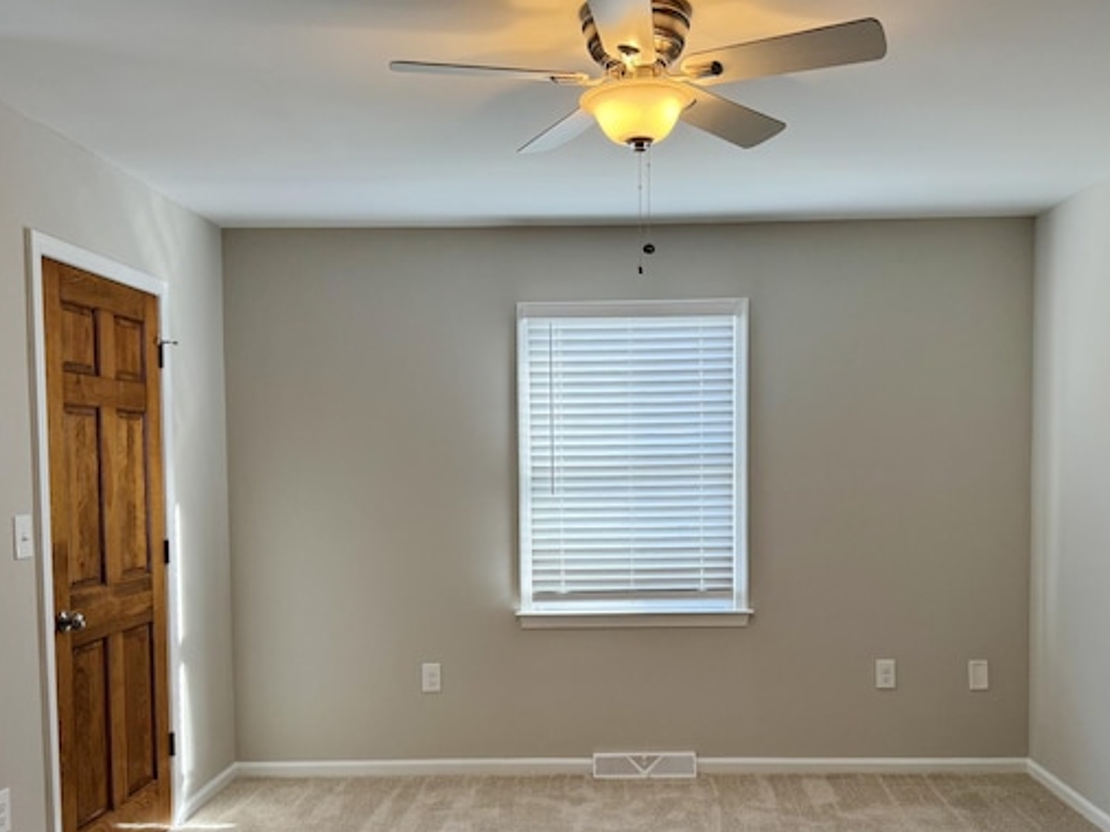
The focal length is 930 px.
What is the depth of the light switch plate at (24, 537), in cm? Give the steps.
Edge pixels: (22, 514), (24, 560)
Physical span ≈ 13.4 cm
Span in the image = √((24 − 22)² + (560 − 514)²) = 46 px
Depth = focal length × physical span ÷ span in the image = 930 × 13.4 ÷ 46 = 270.9 cm
